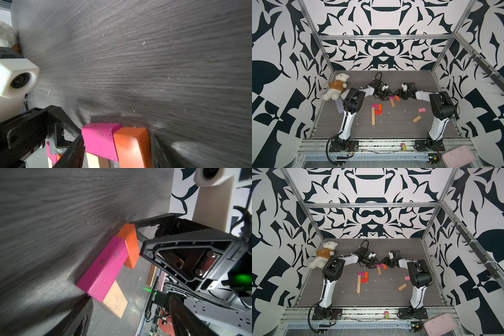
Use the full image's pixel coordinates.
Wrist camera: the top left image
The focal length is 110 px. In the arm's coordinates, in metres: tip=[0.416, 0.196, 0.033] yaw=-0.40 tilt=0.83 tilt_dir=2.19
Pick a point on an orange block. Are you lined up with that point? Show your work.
Orange block: at (131, 148)
Where the gripper would land if lowered vertically: (123, 138)
Error right in the image ~ 0.010 m
Error up in the image ~ -0.005 m
Image right, in the arm's axes = (cos(yaw), sin(yaw)) = (cos(-0.40), sin(-0.40)) = (0.921, -0.389)
Image up, in the arm's axes = (-sin(yaw), cos(yaw)) = (0.389, 0.921)
Move = error right * image right + error up * image up = 0.010 * (0.921, -0.389) + (-0.005) * (0.389, 0.921) = (0.007, -0.008) m
New position = tip + move = (0.416, 0.196) + (0.007, -0.008) = (0.423, 0.188) m
Distance to move = sqrt(0.007**2 + (-0.008)**2) = 0.011 m
Lined up (within 0.02 m)? 0.011 < 0.02, so yes
